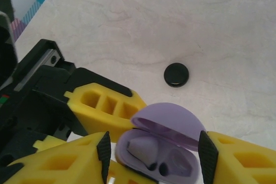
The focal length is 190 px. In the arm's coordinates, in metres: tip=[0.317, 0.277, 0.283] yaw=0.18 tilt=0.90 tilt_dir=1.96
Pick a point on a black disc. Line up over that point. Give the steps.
Black disc: pixel (175, 75)
Spot straight below the gripper: (161, 143)
Gap right in the image ≈ -0.023 m (measured in the arm's xy plane; from this camera angle, the point appears right of the landing spot)
Gap up in the image ≈ 0.135 m
Image right, in the arm's axes = (cos(yaw), sin(yaw)) = (cos(0.18), sin(0.18)) = (0.984, 0.179)
Image up, in the arm's axes = (-sin(yaw), cos(yaw)) = (-0.179, 0.984)
Move = gap right × image right + gap up × image up = -0.023 × (0.984, 0.179) + 0.135 × (-0.179, 0.984) = (-0.047, 0.129) m
New position = tip + move = (0.317, 0.277) + (-0.047, 0.129) = (0.270, 0.406) m
Length of the move = √((-0.047)² + 0.129²) = 0.137 m
Lined up to begin with (within 0.02 m)? 0.137 ≥ 0.02, so no
